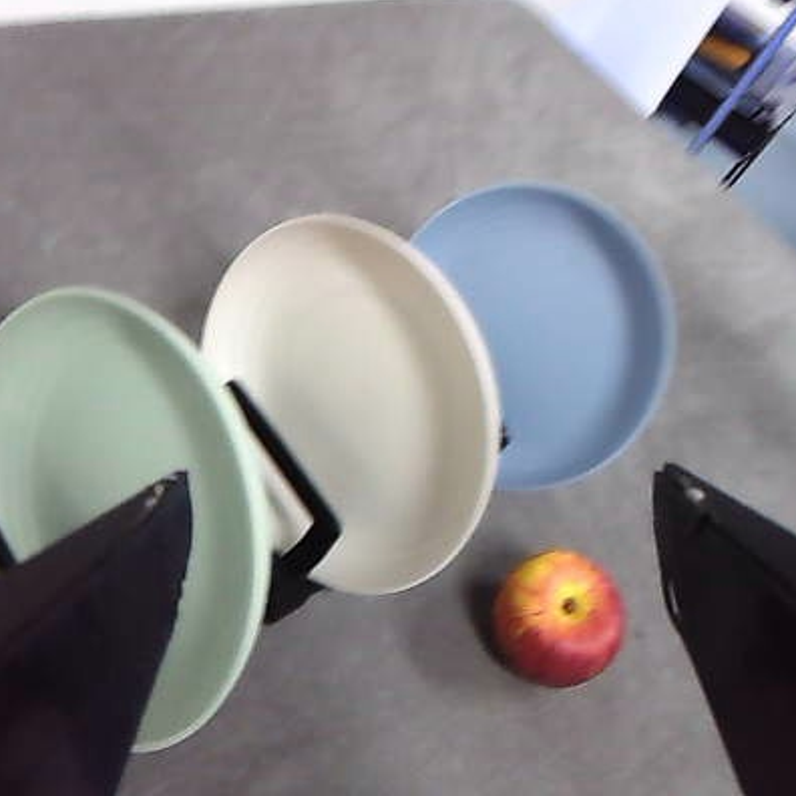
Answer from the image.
1. Could you tell me the side and height adjustment to line the gripper up with the apple? [cm] Just the number. Count right and up as positive.
[7.4, -26.2]
2. Need the left-right offset of the green plate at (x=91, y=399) wrt the fingertips. [cm] Just the number. Use signs: + is right.
-15.7
3. How far in the gripper's pointing direction does the green plate lie beyond the fingertips? [cm] Just the number.
28.3
4. Find the distance between the apple and the camera. [cm] Just the number.
51.3
